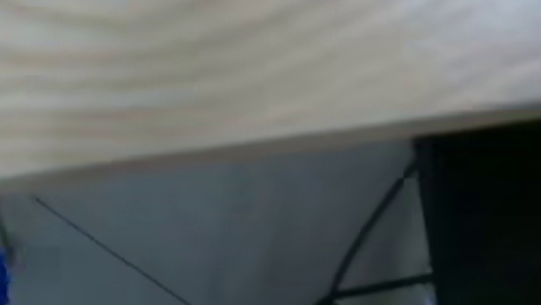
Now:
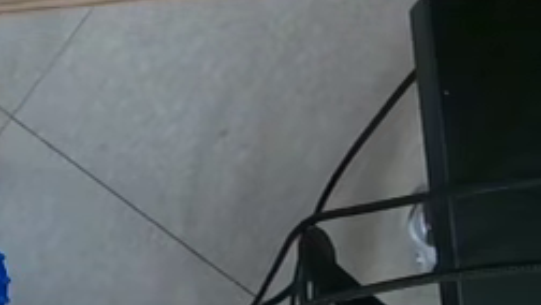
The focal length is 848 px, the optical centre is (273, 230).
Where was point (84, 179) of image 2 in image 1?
[115, 261]
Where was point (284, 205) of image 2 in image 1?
[302, 280]
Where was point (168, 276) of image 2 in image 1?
out of view
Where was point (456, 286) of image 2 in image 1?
out of view
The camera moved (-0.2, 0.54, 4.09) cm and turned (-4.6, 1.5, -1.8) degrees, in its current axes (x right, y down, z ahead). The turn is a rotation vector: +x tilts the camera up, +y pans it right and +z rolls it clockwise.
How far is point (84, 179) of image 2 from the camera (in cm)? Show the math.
Match in image 1: (115, 261)
Lens distortion: small
Without the rotation = (115, 261) rotated by (4.6, -1.5, 1.8) degrees = (92, 188)
Shift in y = 188 - 179 = 9 px, too small to triangulate
Estimated depth ≈ 78.7 cm
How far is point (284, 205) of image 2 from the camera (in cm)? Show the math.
Match in image 1: (302, 280)
Lens distortion: small
Without the rotation = (302, 280) rotated by (4.6, -1.5, 1.8) degrees = (279, 212)
Shift in y = 212 - 205 = 7 px, too small to triangulate
Estimated depth ≈ 79.2 cm
